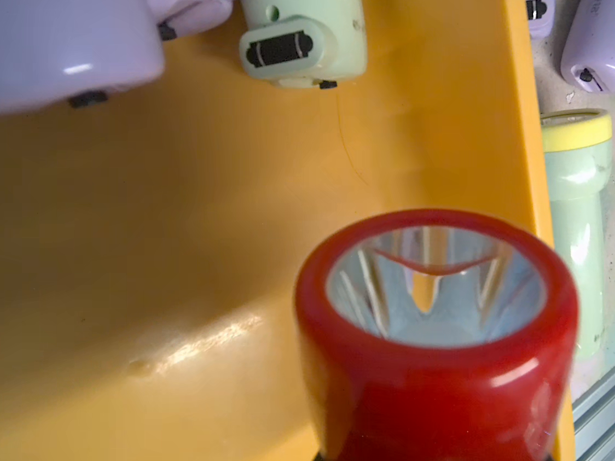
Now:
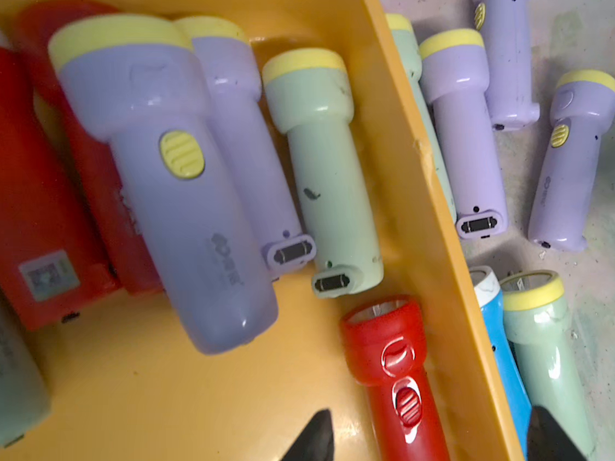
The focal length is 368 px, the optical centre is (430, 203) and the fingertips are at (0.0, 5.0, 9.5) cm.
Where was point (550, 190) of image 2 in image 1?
out of view
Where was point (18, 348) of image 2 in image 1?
out of view
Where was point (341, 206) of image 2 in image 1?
out of view
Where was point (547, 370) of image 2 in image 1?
[573, 237]
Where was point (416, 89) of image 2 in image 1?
out of view
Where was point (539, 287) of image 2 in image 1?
[584, 122]
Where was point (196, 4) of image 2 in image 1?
out of view
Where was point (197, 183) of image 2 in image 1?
out of view
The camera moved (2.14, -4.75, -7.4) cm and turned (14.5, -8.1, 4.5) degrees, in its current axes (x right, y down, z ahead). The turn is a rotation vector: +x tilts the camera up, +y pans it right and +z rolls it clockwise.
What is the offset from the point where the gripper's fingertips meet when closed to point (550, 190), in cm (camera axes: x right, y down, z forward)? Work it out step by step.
In image 1: out of view, so can't triangulate
Depth by eye ≈ 25.6 cm
Right of the camera = (x − centre x) × depth ÷ focal length = (550 − 430) × 25.6 ÷ 368 = 8.3 cm
Down from the camera = (y − centre y) × depth ÷ focal length = (190 − 203) × 25.6 ÷ 368 = -0.9 cm
Offset = (right, down, depth) − fingertips = (8.3, -0.9, 25.6) − (0.0, 5.0, 9.5) = (8.3, -5.9, 16.1) cm
Between the fingers? no
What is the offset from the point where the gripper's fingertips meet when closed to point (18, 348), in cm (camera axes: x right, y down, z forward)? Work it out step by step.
In image 1: out of view, so can't triangulate
Depth by eye ≈ 15.3 cm
Right of the camera ≈ -17.2 cm
Down from the camera ≈ 5.6 cm
Offset = (right, down, depth) − fingertips = (-17.2, 5.6, 15.3) − (0.0, 5.0, 9.5) = (-17.2, 0.6, 5.8) cm
Between the fingers? no
